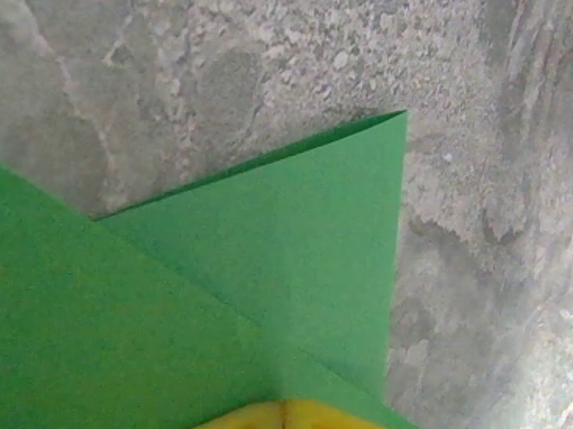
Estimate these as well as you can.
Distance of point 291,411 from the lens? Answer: 0.084 m.
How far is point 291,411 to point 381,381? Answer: 0.043 m.
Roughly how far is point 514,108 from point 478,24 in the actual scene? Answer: 0.036 m.
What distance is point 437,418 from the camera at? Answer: 0.170 m.
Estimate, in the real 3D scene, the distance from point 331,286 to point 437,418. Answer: 0.091 m.
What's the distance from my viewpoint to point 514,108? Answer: 0.153 m.
